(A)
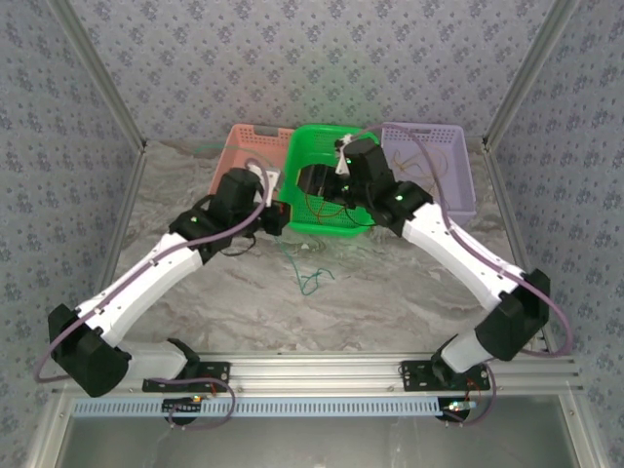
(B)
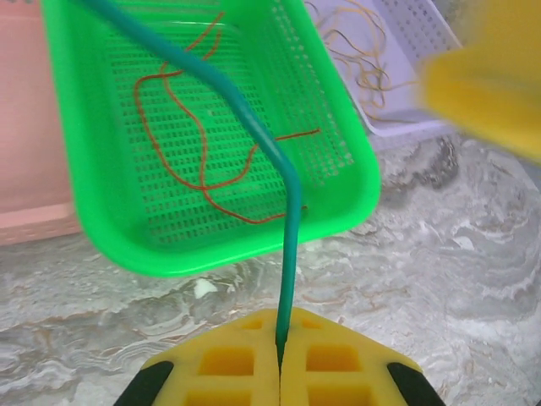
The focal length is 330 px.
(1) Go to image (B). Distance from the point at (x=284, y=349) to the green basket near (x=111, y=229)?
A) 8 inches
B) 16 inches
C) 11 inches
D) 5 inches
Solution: A
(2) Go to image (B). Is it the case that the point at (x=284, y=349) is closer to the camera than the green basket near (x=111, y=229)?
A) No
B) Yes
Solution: B
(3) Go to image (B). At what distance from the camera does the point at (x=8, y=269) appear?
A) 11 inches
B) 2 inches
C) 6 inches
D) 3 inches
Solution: A
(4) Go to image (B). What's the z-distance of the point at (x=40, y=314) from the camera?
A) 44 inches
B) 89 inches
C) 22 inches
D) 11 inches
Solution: D
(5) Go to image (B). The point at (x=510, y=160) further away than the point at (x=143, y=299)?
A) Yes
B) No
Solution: A
